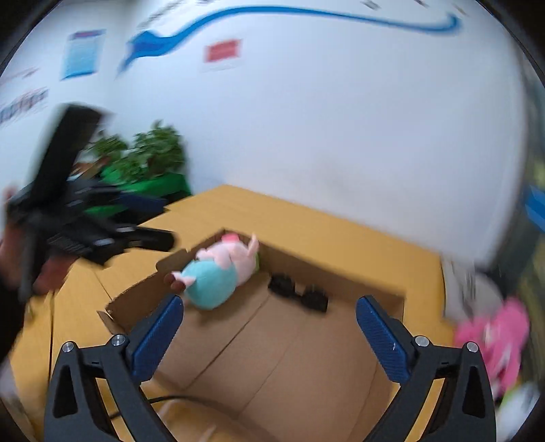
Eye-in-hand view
Between the surface at (196, 318) and the surface at (106, 229), the one that comes first in depth is the surface at (106, 229).
Seen from the camera, of the surface at (161, 106) and the surface at (197, 372) the further one is the surface at (161, 106).
The 3D distance between the surface at (156, 82) and the surface at (161, 106) comes to 22 cm.
Of the surface at (149, 214) and the surface at (305, 327), the more distant from the viewpoint is the surface at (305, 327).
From the look of it, the surface at (156, 82) is 103 cm from the camera.
The surface at (305, 327) and the surface at (197, 372) are 22 cm apart.
